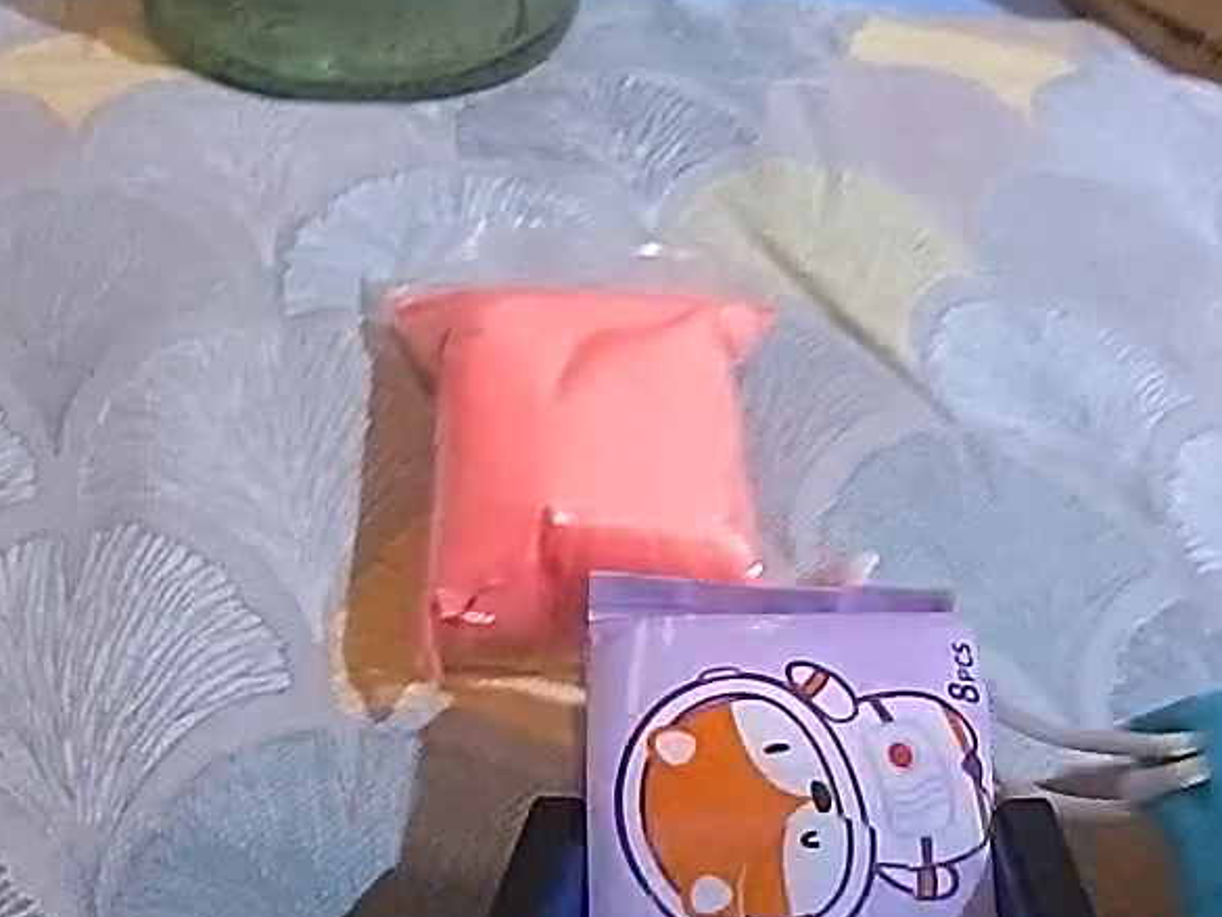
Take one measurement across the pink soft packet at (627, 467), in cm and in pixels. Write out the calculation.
Actual size ≈ 3.7 cm
Endpoints: (433, 482), (746, 458)
Size in the image = √((746 - 433)² + (482 - 458)²) = 314 px
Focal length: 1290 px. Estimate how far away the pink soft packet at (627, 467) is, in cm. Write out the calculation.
Distance from the camera = focal length · actual size / size in the image = 1290 · 3.7 / 314 = 15.2 cm
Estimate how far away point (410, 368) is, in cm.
18.2
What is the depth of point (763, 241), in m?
0.22
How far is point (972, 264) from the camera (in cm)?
23.5
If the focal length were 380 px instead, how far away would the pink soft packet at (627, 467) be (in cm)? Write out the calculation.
Distance from the camera = focal length · actual size / size in the image = 380 · 3.7 / 314 = 4.5 cm
